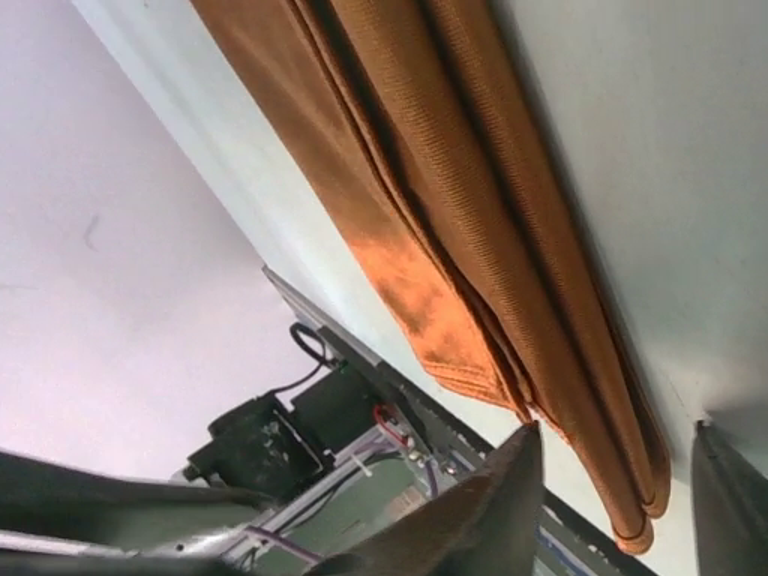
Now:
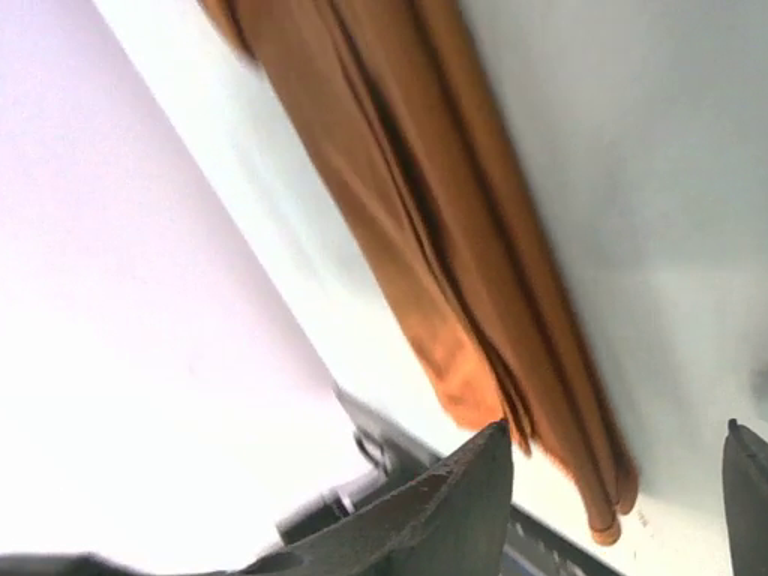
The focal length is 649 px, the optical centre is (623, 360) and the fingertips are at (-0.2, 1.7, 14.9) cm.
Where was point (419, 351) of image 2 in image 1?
[384, 295]
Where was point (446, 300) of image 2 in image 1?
[412, 235]
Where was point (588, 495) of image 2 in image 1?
[614, 495]
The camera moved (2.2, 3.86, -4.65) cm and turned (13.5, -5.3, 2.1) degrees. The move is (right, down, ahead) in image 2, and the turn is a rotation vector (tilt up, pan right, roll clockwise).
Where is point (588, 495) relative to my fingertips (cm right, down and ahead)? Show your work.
In image 1: (614, 495)
Lens distortion: small
Corrected for the turn = (614, 495) rotated by (-13.5, 5.3, -2.1) degrees = (685, 666)
Shift in y = 666 - 495 = 171 px
Pixels from centre = 666 - 360 = 306 px
Depth = (focal length · move down - pixels from centre · move ahead) / shift = (649 · 3.86 - 306 · (-4.65)) / 171 = (2505.14 - (-1422.9)) / 171 = 3928.04 / 171 = 23.0 cm
Right of the camera = (x - centre x) · depth / focal length = (588 - 623) · 23.0 / 649 = -1.2 cm
Down from the camera = (y - centre y) · depth / focal length = (495 - 360) · 23.0 / 649 = 4.8 cm
From the fingertips = (right, down, depth) - fingertips = (-1.2, 4.8, 23.0) - (-0.2, 1.7, 14.9) = (-1.0, 3.1, 8.1) cm
Would closing now pinch that exact spot? no
